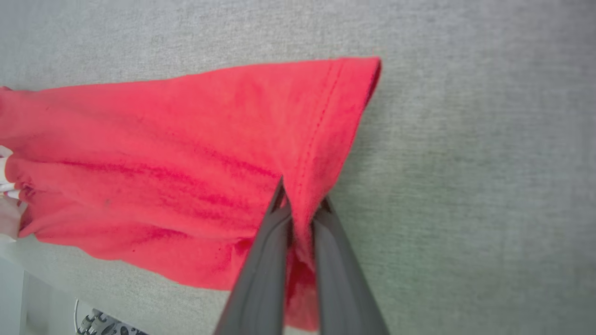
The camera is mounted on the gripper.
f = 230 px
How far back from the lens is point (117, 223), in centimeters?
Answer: Around 17.1 centimeters.
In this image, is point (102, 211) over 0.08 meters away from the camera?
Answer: Yes.
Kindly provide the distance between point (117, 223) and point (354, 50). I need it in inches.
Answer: Around 8.1 inches.
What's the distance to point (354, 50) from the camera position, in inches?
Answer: Around 4.7 inches.
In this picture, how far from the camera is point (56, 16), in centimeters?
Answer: Around 22.0 centimeters.
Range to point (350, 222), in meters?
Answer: Around 0.120 meters.
